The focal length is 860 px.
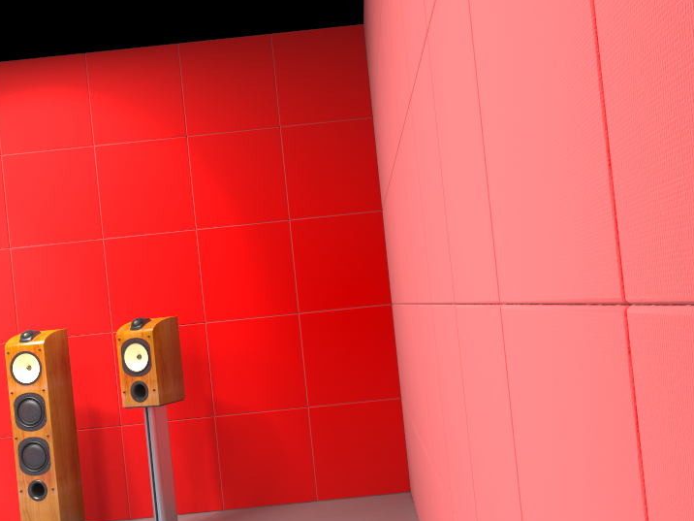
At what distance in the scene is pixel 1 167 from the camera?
462cm

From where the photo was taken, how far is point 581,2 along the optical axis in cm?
60

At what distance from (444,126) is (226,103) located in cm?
332

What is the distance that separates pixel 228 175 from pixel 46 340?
127 cm

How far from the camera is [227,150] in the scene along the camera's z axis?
4611 millimetres

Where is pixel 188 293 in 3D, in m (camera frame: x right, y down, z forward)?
(-0.84, 0.18, 4.58)

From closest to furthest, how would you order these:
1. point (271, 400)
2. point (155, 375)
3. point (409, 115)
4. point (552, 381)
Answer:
point (552, 381) < point (409, 115) < point (155, 375) < point (271, 400)

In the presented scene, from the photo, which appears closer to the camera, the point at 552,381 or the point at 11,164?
the point at 552,381

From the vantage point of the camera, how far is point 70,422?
4.18 metres

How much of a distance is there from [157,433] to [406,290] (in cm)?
164

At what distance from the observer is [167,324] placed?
13.5 feet

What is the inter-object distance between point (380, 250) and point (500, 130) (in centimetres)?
362

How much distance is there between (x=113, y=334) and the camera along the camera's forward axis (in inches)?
180

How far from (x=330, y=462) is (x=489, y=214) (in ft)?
11.9

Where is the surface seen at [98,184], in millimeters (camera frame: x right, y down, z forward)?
(-1327, -402, 4612)

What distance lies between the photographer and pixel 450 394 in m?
1.82

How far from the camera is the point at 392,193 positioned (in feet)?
11.2

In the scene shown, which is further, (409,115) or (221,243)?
(221,243)

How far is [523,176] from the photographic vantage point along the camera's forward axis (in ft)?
2.79

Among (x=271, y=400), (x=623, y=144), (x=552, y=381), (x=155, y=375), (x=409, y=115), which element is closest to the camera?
(x=623, y=144)

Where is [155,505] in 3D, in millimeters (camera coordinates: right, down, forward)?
(-905, 1159, 4025)

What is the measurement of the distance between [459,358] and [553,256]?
84 centimetres

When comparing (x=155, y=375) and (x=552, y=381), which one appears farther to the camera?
(x=155, y=375)
